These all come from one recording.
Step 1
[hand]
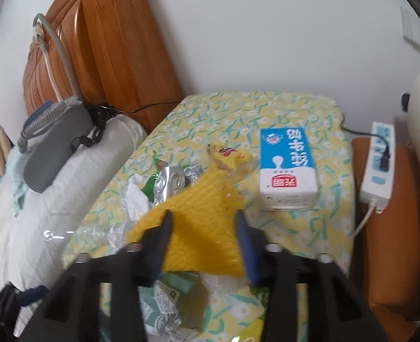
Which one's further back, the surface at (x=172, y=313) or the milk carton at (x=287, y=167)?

The milk carton at (x=287, y=167).

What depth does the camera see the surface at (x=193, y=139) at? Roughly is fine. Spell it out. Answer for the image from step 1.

Three hundred twenty-two millimetres.

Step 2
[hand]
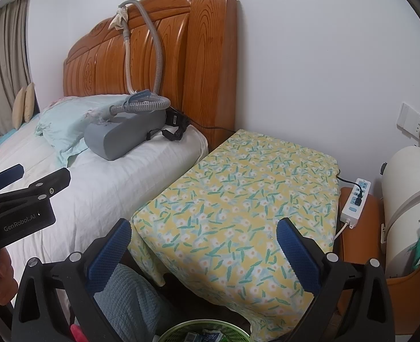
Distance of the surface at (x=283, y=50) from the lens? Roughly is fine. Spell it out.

Four hundred fifty-one millimetres.

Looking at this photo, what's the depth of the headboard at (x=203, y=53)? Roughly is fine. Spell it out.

Four hundred sixty-five millimetres.

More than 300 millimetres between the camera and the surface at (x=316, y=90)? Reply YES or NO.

YES.

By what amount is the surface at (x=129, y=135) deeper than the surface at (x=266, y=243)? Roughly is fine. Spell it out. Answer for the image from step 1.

Two hundred ninety-five millimetres.

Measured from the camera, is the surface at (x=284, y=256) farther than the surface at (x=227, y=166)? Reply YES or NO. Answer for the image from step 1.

NO.

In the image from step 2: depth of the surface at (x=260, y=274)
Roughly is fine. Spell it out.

Two hundred forty-nine millimetres.

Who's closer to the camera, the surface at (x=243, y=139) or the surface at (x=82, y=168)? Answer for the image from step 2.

The surface at (x=82, y=168).

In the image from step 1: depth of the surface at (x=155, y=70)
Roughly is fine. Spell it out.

Three hundred eighty millimetres.

